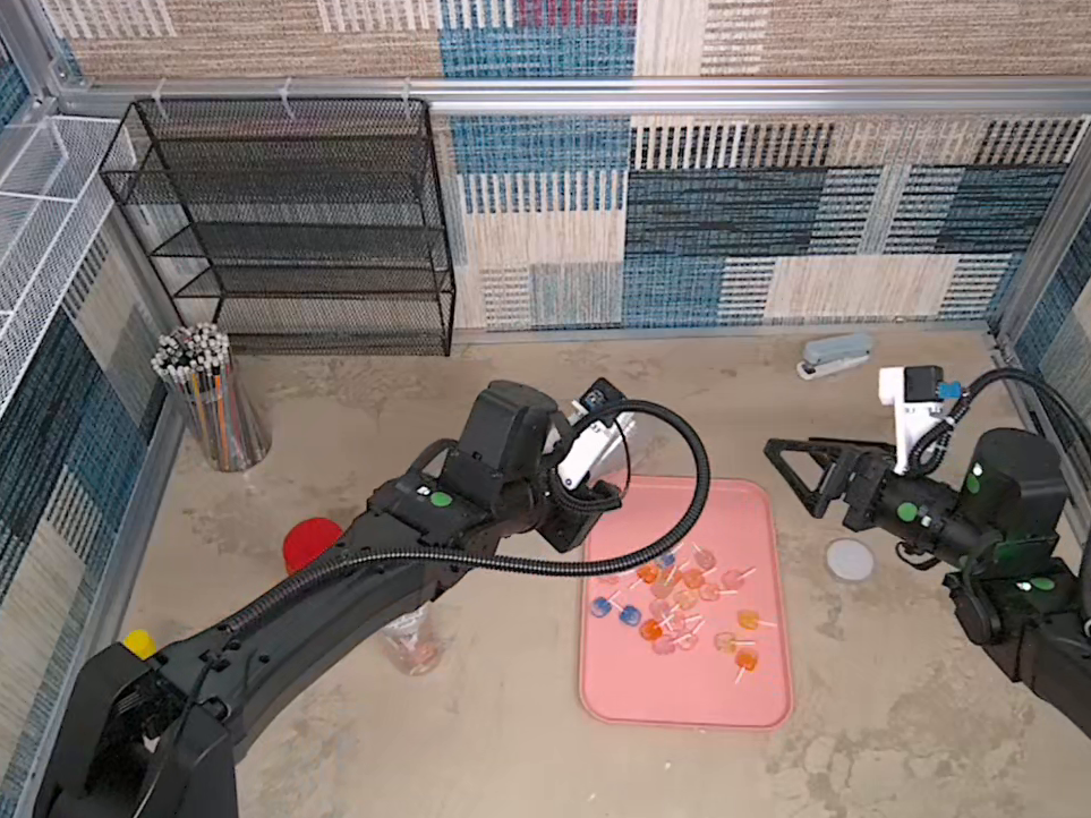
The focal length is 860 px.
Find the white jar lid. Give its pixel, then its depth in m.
(845, 557), 1.005 m
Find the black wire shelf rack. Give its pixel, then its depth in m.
(288, 226), 1.125 m
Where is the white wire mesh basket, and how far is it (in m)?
(47, 198), 0.894 m
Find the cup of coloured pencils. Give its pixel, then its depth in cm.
(199, 358), 95.9 cm
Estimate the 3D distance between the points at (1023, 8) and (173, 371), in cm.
100.2
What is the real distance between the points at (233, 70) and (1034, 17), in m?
0.87
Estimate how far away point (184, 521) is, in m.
1.05
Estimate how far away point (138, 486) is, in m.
1.14
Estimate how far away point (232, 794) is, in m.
0.45
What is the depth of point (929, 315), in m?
1.28
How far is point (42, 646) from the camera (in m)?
0.93
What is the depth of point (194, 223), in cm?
109.0
